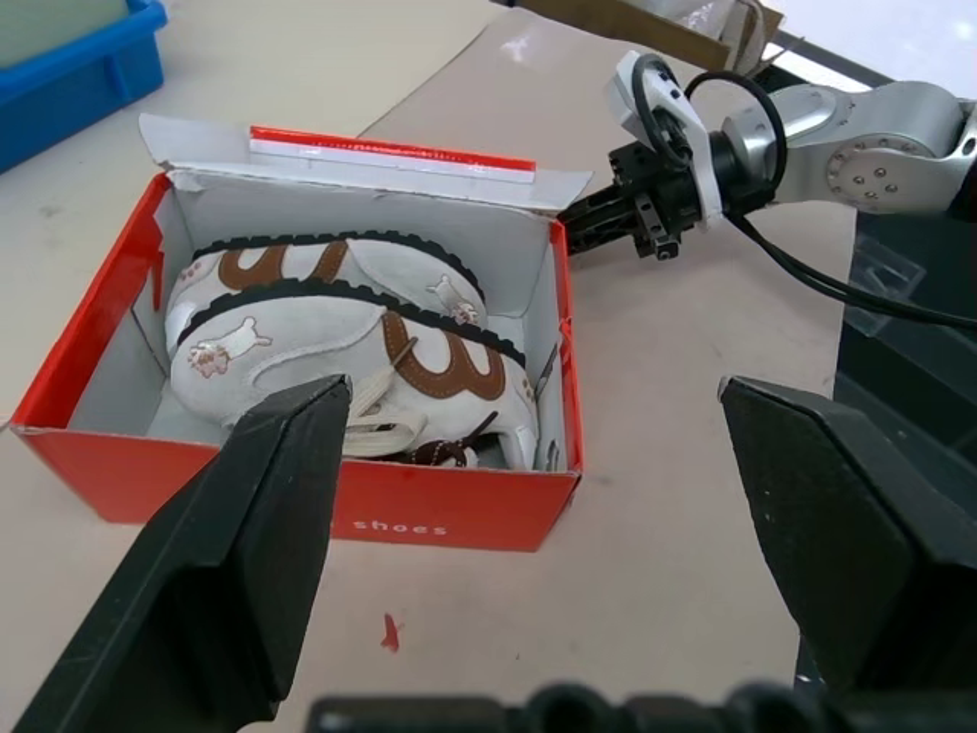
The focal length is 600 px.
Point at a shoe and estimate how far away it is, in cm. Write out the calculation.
Pixel: (432, 374)
Edge pixels: (185, 330), (536, 414)
Size in the image = √((536 − 185)² + (414 − 330)²) = 361 px
True size ≈ 15.4 cm
Depth = focal length × true size ÷ size in the image = 600 × 15.4 ÷ 361 = 25.6 cm
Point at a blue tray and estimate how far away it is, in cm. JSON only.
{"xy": [63, 90], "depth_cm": 39.5}
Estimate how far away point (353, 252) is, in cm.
29.5
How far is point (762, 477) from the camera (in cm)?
9.0
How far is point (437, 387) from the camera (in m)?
0.249
